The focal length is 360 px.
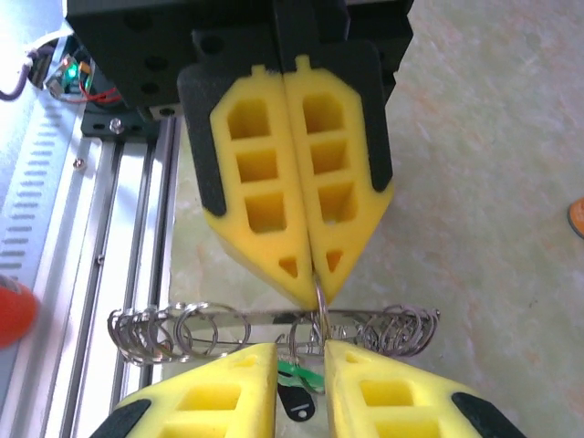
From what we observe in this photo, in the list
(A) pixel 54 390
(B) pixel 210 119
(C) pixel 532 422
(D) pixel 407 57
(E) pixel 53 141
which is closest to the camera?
(B) pixel 210 119

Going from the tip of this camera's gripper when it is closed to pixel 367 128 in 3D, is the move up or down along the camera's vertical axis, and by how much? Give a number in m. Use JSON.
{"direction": "up", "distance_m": 0.061}

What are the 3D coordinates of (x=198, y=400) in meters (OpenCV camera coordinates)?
(-0.019, 0.037, 0.071)

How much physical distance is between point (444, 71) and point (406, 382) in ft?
1.58

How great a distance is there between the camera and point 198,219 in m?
0.32

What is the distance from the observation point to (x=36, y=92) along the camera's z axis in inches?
14.05

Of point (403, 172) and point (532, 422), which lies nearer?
point (532, 422)

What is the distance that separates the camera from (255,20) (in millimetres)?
96

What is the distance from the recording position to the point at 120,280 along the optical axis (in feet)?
0.96

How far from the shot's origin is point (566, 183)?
405 mm

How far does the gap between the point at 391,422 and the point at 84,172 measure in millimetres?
348

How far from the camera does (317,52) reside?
0.09 meters

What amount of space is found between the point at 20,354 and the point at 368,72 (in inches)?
12.07

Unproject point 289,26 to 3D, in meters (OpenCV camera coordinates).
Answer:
(-0.001, -0.050, 0.090)

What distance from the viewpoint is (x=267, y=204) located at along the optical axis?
9.5 centimetres

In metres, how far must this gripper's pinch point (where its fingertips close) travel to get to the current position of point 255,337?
0.20

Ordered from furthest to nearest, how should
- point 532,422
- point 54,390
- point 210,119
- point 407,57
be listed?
point 407,57 > point 532,422 > point 54,390 > point 210,119

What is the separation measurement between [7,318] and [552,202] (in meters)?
0.51

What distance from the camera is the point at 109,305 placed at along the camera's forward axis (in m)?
0.28

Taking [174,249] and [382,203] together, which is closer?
[382,203]

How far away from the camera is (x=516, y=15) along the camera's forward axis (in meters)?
0.54

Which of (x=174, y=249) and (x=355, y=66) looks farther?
(x=174, y=249)

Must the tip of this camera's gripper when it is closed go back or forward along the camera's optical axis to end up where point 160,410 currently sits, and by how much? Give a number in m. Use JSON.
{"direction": "back", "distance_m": 0.032}

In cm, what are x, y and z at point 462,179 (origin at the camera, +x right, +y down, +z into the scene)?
(18.3, -4.4, 38.6)

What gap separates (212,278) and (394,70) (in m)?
0.22

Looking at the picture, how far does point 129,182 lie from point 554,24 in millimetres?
654

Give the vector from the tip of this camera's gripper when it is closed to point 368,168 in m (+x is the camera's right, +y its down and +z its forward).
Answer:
(0.018, -0.050, 0.002)
